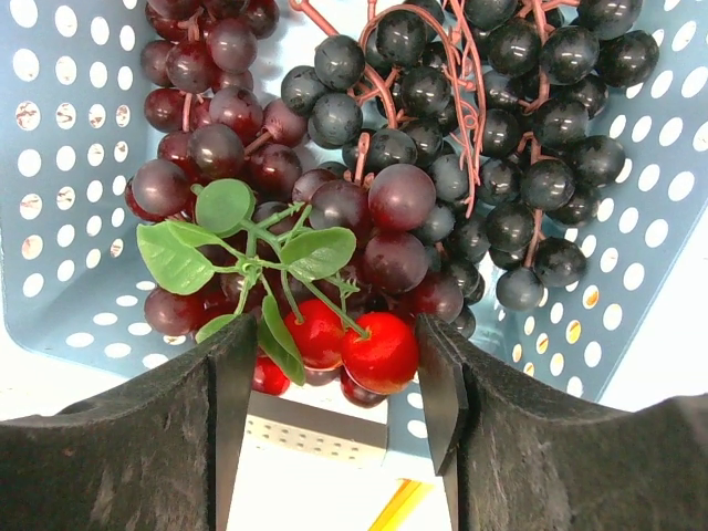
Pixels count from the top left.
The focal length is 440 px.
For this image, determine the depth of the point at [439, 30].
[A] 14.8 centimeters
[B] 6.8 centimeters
A
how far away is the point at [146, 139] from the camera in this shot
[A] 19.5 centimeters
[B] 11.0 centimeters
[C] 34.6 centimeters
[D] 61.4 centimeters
A
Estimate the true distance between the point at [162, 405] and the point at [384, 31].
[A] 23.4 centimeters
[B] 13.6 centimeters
B
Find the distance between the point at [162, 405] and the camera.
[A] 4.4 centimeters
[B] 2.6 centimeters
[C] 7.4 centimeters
C
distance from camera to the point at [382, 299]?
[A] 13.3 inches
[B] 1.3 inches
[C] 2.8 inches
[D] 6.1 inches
D
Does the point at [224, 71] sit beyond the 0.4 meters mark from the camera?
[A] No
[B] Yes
A
